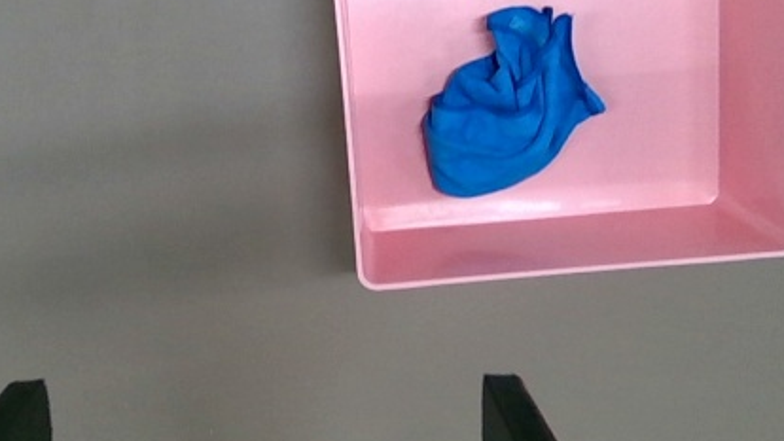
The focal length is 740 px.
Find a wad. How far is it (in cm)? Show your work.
Pixel: (508, 106)
Edges: (422, 130), (578, 70)
Apparent span = sqrt((578 - 422)^2 + (130 - 70)^2) = 167 px
Physical span: about 13.0 cm
Depth = focal length * physical span / apparent span = 740 * 13.0 / 167 = 57.6 cm
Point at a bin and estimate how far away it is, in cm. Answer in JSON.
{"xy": [766, 93], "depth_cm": 54.0}
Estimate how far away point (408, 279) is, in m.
0.542
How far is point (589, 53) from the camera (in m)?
0.593
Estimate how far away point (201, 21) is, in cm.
59.4
